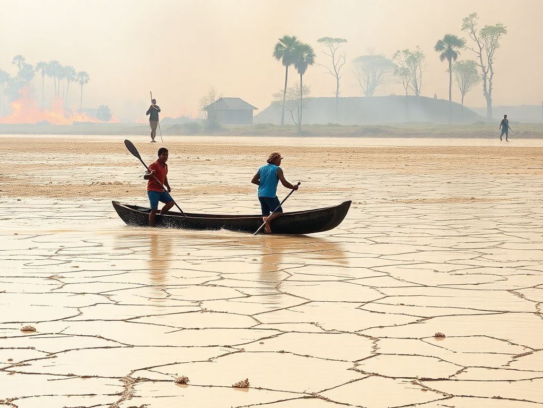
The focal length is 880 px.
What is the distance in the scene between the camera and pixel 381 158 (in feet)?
96.5

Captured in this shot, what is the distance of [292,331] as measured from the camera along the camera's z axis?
17.7 ft

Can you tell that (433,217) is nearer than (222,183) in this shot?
Yes

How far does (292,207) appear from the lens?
13.5 metres

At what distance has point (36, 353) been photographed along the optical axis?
15.8 feet

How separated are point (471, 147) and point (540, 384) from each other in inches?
1459

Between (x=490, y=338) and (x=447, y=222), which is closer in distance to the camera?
(x=490, y=338)

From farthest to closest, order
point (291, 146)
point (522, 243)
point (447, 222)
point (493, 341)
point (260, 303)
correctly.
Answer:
1. point (291, 146)
2. point (447, 222)
3. point (522, 243)
4. point (260, 303)
5. point (493, 341)

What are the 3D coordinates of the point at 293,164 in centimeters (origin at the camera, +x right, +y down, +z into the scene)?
(65, -114, 2586)

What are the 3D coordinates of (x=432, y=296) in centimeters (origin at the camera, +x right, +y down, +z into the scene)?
(119, 68, 651)

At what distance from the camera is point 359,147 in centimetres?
4096

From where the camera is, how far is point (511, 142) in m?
48.2

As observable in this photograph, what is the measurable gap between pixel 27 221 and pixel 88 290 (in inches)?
204

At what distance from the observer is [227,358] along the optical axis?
15.6 ft

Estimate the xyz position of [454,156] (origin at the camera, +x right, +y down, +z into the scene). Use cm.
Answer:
(645, -167, 3102)

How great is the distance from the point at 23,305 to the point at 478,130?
2886 inches

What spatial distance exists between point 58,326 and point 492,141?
47.9 meters

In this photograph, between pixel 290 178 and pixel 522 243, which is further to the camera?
pixel 290 178

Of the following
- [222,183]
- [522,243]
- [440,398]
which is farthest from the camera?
[222,183]

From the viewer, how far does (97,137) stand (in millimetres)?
72839

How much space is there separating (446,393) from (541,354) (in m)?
0.97

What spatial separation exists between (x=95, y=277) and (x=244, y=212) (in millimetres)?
5522

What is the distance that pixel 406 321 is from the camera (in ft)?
18.6
